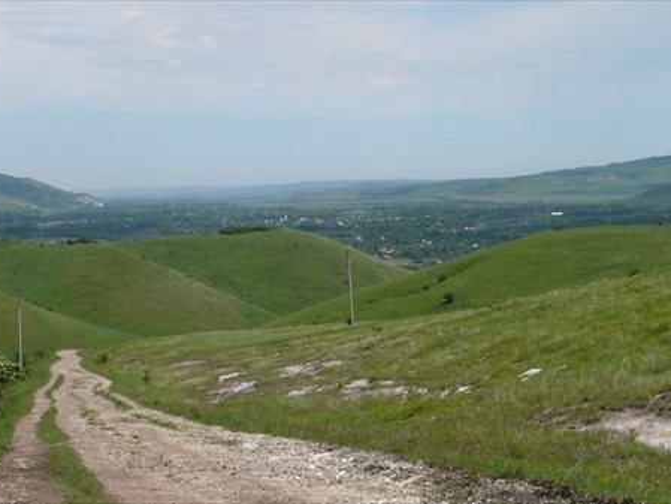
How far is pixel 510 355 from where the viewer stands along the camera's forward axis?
35.5 metres

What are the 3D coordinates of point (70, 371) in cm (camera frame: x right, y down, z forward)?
(-2369, 1071, 7460)

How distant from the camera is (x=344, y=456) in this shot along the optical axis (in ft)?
75.1

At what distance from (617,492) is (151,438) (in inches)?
723

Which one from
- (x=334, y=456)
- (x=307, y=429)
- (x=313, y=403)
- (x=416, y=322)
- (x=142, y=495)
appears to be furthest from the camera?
(x=416, y=322)

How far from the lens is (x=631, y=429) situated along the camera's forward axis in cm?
2136

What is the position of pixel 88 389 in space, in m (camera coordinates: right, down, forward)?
(-16.51, 9.21, 55.77)

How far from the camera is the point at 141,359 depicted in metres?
78.9

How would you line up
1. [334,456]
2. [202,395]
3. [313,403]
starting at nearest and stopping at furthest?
[334,456] < [313,403] < [202,395]

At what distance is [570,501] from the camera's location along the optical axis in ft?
50.9

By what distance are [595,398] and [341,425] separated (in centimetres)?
861

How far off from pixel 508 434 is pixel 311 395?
55.5 ft

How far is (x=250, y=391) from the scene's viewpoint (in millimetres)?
44315

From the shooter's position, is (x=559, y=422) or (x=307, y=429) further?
(x=307, y=429)

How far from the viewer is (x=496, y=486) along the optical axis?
1729cm

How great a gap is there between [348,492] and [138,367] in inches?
2235

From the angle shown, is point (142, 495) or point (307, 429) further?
point (307, 429)

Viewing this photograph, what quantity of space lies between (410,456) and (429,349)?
23.4m

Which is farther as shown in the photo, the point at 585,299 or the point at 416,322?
the point at 416,322

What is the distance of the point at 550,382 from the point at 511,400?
6.77 ft

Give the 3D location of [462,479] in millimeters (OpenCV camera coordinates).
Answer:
(2787, 4986, 18330)

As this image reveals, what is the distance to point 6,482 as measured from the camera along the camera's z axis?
2152 cm

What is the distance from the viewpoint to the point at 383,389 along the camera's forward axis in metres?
36.0
